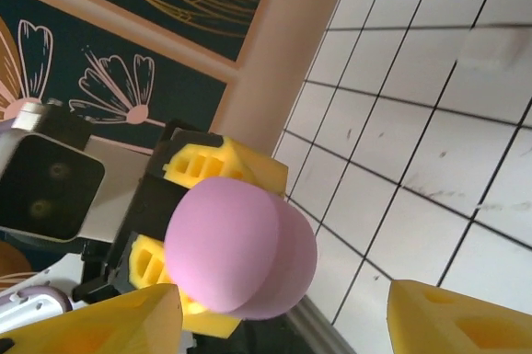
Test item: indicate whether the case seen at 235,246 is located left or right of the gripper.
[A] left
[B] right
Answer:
[A] left
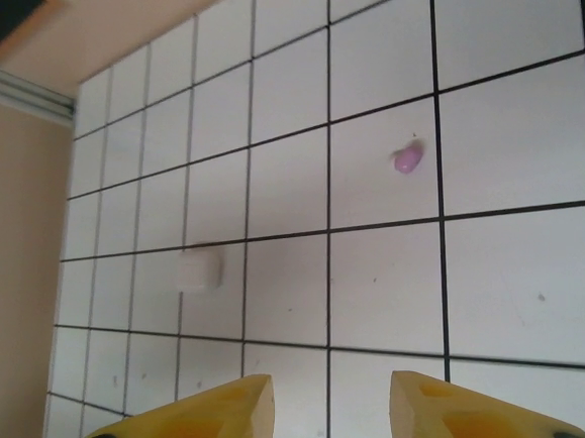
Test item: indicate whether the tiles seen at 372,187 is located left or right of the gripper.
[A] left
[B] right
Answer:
[B] right
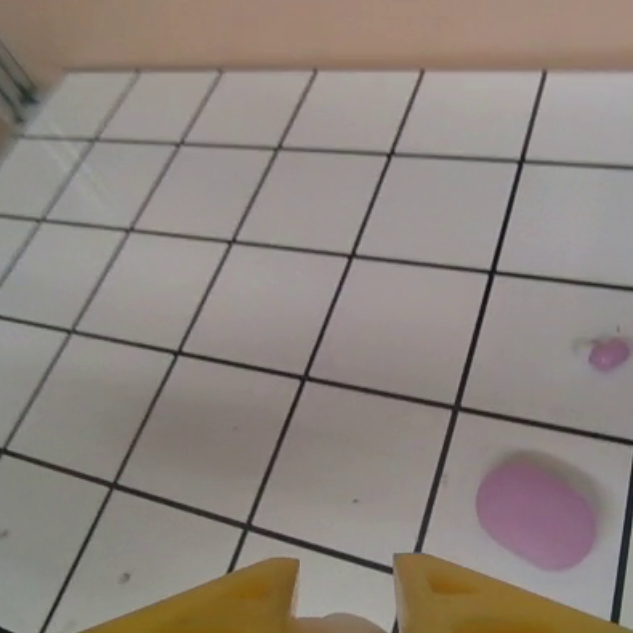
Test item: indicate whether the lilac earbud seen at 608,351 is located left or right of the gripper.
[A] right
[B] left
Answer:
[A] right
